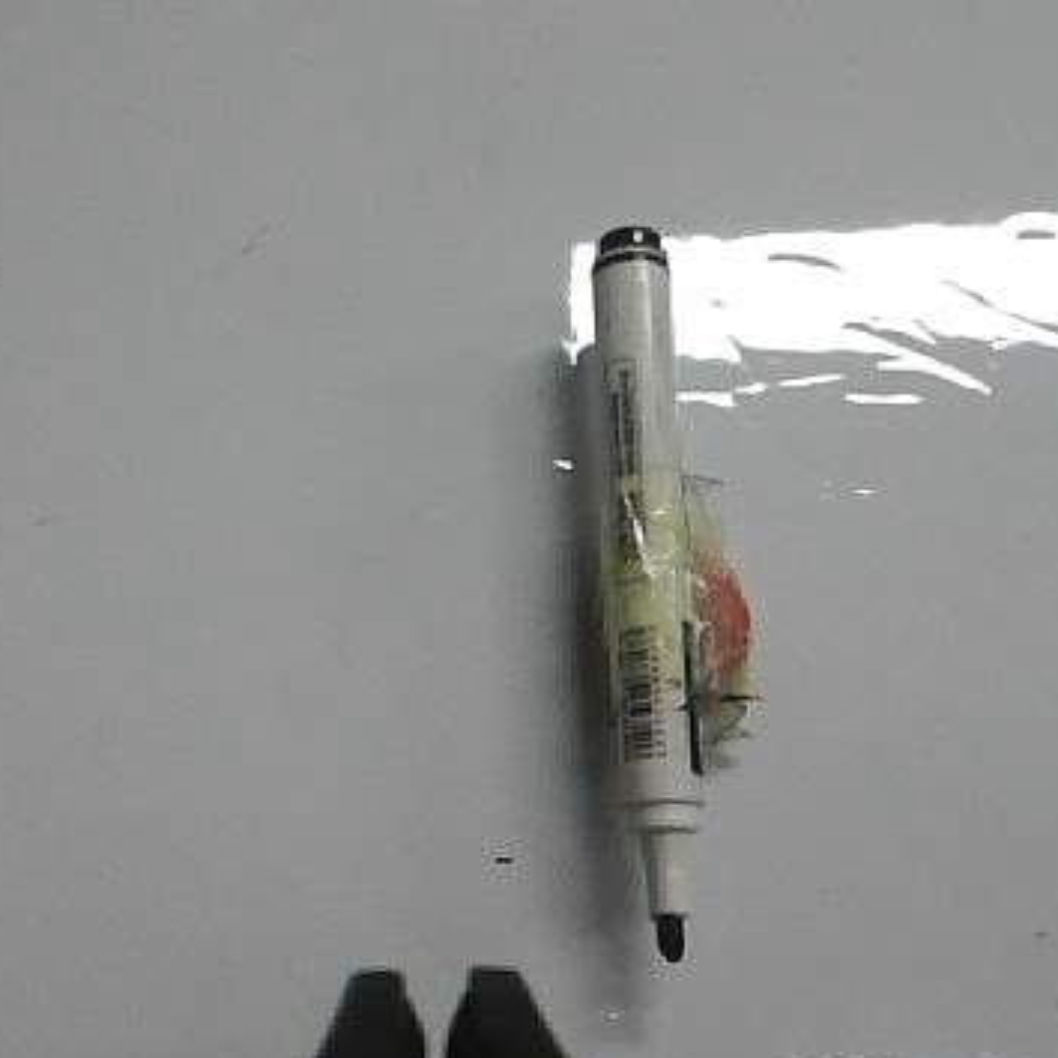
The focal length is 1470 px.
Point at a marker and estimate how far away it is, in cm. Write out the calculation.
Location: (650, 545)
Endpoints: (628, 228), (666, 956)
Size in the image = sqrt((666 - 628)^2 + (956 - 228)^2) = 729 px
Real size: about 13.4 cm
Distance = focal length * real size / size in the image = 1470 * 13.4 / 729 = 27.0 cm
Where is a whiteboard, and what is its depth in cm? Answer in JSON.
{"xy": [31, 491], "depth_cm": 28.8}
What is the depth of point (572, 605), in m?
0.283
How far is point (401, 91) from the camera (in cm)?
31.4
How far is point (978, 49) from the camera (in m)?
0.317
